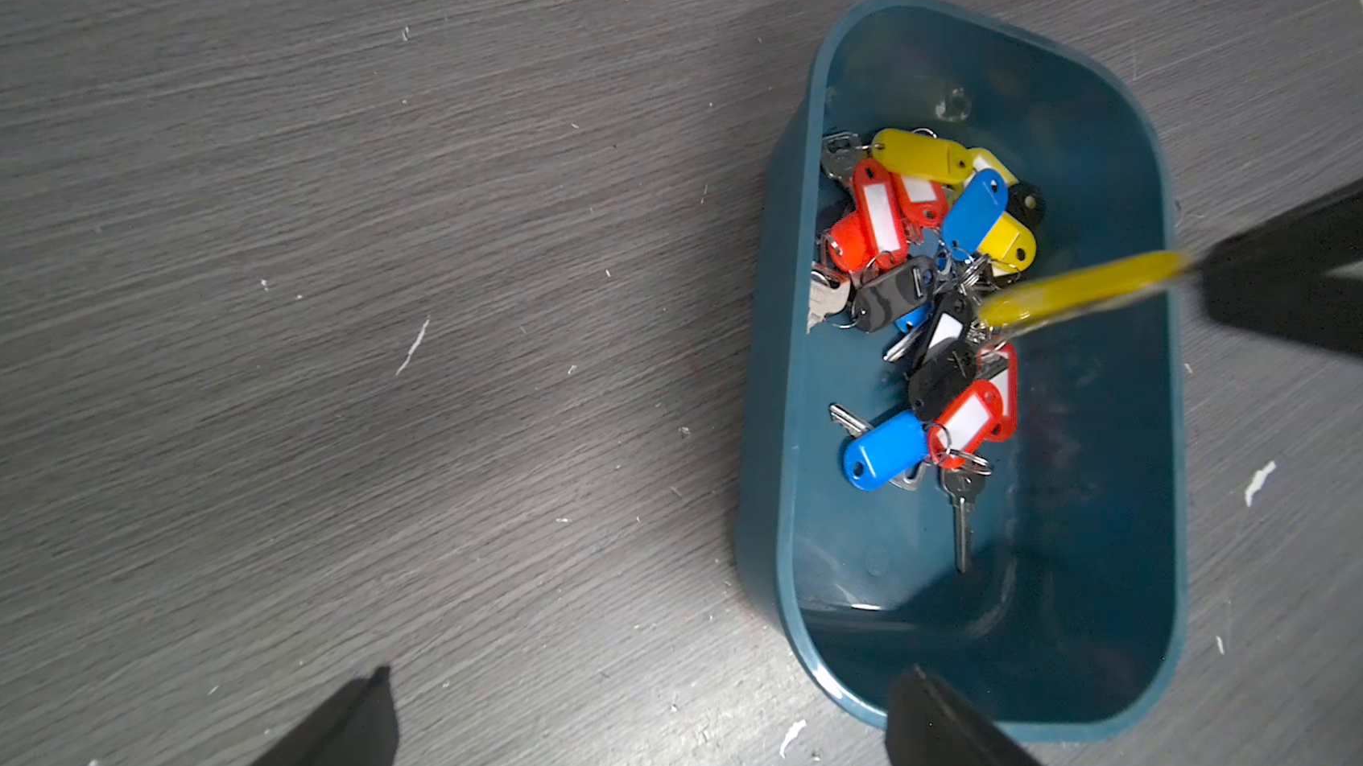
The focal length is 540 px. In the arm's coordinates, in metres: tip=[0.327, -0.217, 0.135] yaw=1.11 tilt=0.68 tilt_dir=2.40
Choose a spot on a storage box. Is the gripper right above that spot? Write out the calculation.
Storage box: pixel (1084, 628)
Where the gripper would land: (560, 602)
Offset right in the image ≈ 0.205 m
Offset up in the image ≈ -0.011 m
Image right, in the arm's axes = (cos(yaw), sin(yaw)) = (cos(1.11), sin(1.11)) = (0.445, 0.896)
Image up, in the arm's axes = (-sin(yaw), cos(yaw)) = (-0.896, 0.445)
Move = offset right × image right + offset up × image up = 0.205 × (0.445, 0.896) + (-0.011) × (-0.896, 0.445) = (0.101, 0.179) m
Target = tip + move = (0.327, -0.217) + (0.101, 0.179) = (0.428, -0.038) m
Length of the move = √(0.101² + 0.179²) = 0.206 m
Lined up (within 0.02 m)? 0.206 ≥ 0.02, so no
